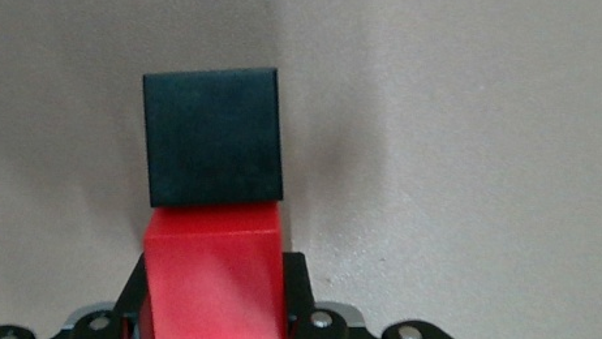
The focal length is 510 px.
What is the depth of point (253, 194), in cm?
12.7
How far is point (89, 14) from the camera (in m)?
0.156
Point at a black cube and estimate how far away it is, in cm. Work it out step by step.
Location: (213, 136)
Opposite edges: (209, 72), (216, 204)
Size in the image = √((216 − 209)² + (204 − 72)²) = 132 px
Physical size ≈ 3.3 cm
Depth = focal length × physical size ÷ size in the image = 510 × 3.3 ÷ 132 = 12.8 cm
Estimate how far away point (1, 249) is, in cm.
16.7
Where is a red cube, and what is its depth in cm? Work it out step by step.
Location: (214, 282)
Opposite edges: (148, 282), (283, 274)
Size in the image = √((283 − 148)² + (282 − 274)²) = 135 px
Physical size ≈ 3.3 cm
Depth = focal length × physical size ÷ size in the image = 510 × 3.3 ÷ 135 = 12.5 cm
